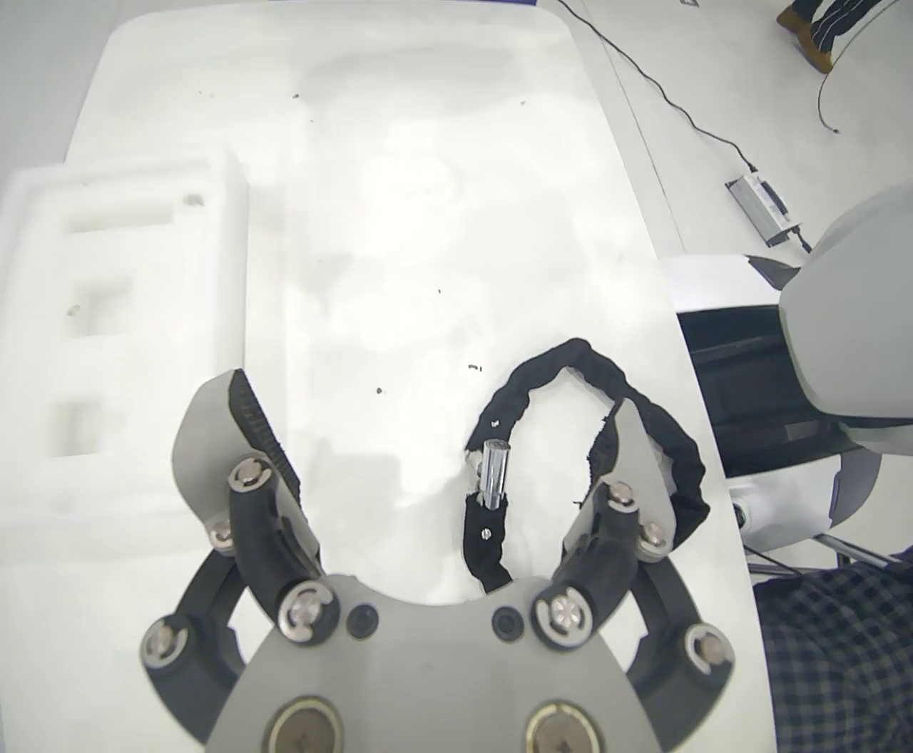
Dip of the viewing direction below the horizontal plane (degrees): 72
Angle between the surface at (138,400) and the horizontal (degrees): 3
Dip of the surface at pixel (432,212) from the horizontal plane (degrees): 0
